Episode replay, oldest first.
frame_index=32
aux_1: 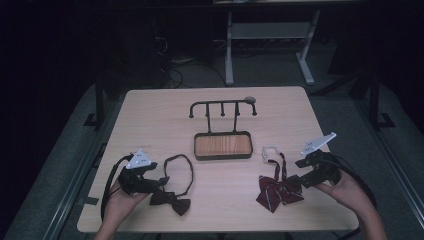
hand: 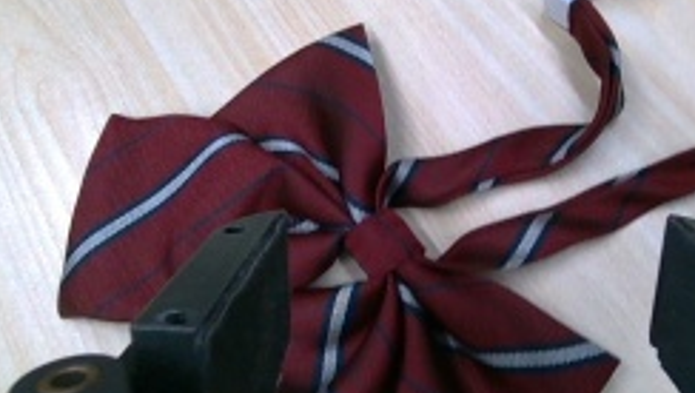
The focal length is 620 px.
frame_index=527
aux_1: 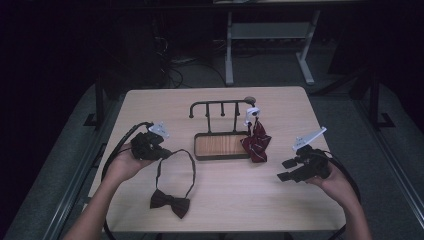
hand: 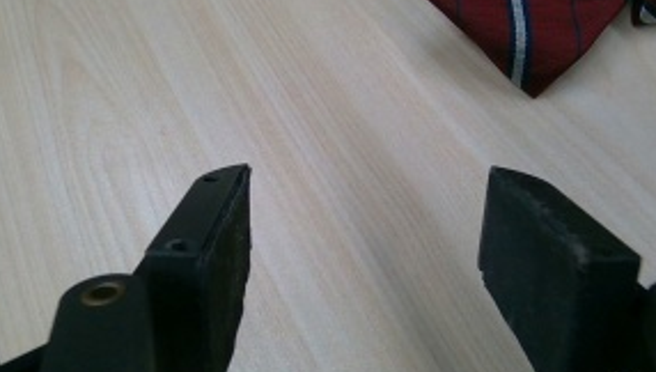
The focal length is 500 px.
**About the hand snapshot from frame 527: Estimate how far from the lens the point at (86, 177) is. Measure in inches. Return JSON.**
{"estimate_in": 7.9}

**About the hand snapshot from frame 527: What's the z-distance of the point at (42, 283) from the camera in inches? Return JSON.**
{"estimate_in": 7.5}

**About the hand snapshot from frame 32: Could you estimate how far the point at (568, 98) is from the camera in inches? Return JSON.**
{"estimate_in": 6.9}

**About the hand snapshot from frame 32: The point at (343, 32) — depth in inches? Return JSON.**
{"estimate_in": 7.2}

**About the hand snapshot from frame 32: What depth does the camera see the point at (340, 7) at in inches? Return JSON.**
{"estimate_in": 7.7}

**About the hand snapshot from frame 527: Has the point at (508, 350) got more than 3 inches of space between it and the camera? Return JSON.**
{"estimate": true}

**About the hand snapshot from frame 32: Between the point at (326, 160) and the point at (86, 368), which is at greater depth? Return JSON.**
{"estimate": "point at (326, 160)"}

